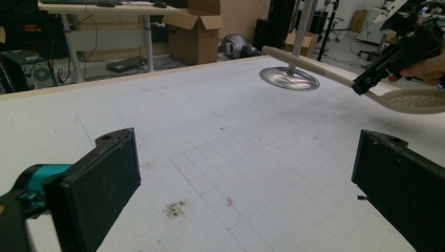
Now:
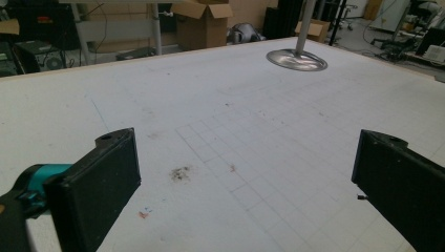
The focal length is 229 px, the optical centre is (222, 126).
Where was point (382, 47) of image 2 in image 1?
[368, 59]
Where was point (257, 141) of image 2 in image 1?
[253, 169]
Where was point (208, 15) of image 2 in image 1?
[200, 26]
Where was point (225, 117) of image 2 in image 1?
[220, 142]
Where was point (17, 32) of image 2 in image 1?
[3, 40]
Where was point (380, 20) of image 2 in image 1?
[366, 32]
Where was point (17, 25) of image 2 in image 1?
[3, 33]
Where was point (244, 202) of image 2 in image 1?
[242, 241]
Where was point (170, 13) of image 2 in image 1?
[162, 23]
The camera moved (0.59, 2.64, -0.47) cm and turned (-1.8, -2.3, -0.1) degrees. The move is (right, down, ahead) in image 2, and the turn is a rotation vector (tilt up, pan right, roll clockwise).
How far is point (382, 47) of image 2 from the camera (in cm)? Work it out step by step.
In image 1: (368, 59)
Lens distortion: small
Without the rotation = (368, 59) rotated by (1.8, 2.3, 0.1) degrees = (383, 49)
Shift in y = 49 − 47 = 2 px, too small to triangulate
Depth by eye ≈ 315.1 cm
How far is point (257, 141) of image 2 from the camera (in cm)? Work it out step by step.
In image 1: (253, 169)
Lens distortion: small
Without the rotation = (253, 169) rotated by (1.8, 2.3, 0.1) degrees = (262, 162)
Shift in y = 162 − 141 = 21 px
Pixels from centre = 162 − 126 = 36 px
Depth = (focal length × move down − pixels from centre × move ahead) ÷ shift = (229 × 2.64 − 36 × (-0.47)) ÷ 21 = (604.56 − (-16.92)) ÷ 21 = 621.48 ÷ 21 = 29.6 cm
